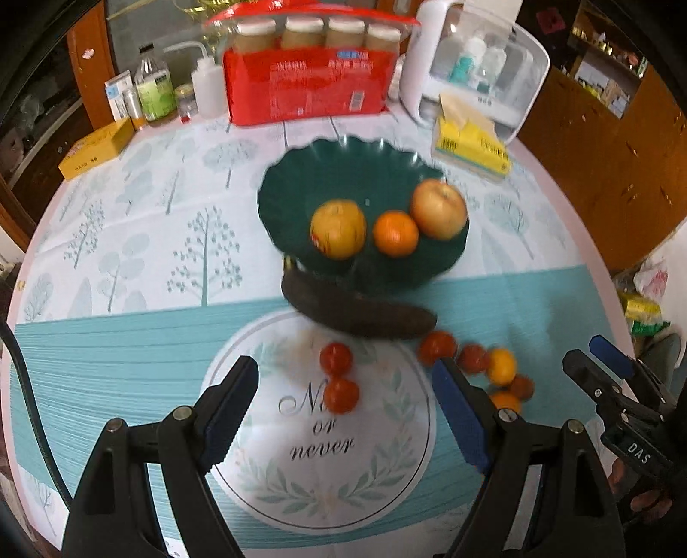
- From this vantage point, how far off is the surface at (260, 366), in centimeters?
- 21.0cm.
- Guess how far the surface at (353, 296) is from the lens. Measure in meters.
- 0.217m.
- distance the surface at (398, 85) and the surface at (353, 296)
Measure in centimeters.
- 56.5cm.
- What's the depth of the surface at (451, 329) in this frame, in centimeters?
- 24.5cm.
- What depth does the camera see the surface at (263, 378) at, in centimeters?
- 20.6cm.
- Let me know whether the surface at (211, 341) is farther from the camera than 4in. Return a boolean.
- True
